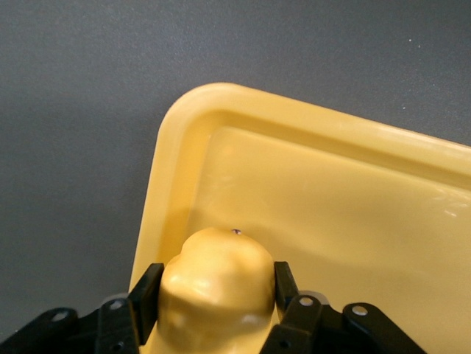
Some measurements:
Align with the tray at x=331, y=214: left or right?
right
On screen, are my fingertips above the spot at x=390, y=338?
yes
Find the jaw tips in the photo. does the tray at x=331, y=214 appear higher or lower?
higher
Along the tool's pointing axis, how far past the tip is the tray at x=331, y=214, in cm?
2.7
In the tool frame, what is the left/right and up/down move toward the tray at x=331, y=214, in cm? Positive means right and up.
7.2, 3.8
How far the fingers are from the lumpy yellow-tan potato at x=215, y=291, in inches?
1.6
